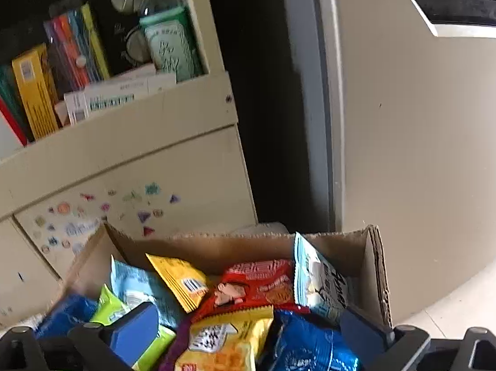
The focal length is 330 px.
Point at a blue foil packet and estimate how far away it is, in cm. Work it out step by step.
Location: (135, 286)
Edge pixels: (110, 273), (184, 312)
Span in pixels = √((184 - 110)² + (312 - 273)²) = 84 px
True span ≈ 7.3 cm
Distance from the camera = focal length · true span / span in pixels = 330 · 7.3 / 84 = 28.7 cm
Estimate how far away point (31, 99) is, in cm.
26.3
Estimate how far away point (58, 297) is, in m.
0.28
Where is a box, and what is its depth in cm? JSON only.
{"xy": [33, 75], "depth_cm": 25.0}
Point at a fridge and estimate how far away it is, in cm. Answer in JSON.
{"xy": [397, 65], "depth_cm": 23.0}
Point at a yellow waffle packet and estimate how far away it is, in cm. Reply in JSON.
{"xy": [216, 366], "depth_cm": 20.2}
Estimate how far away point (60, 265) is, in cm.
35.9
